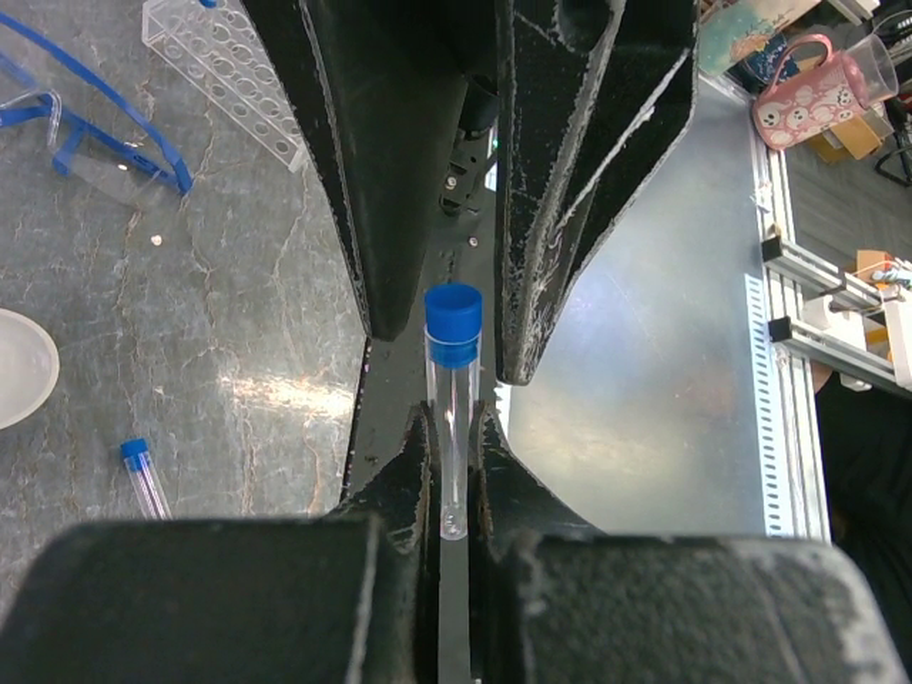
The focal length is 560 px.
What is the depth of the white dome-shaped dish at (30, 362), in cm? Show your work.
Physical size ≈ 5.0 cm
Opposite edges: (29, 319), (29, 413)
Size in the image = 413 - 319 = 94 px
Distance = focal length · physical size / size in the image = 560 · 5.0 / 94 = 29.8 cm
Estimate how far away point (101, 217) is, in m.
0.345
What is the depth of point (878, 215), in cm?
291.0
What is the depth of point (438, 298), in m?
0.123
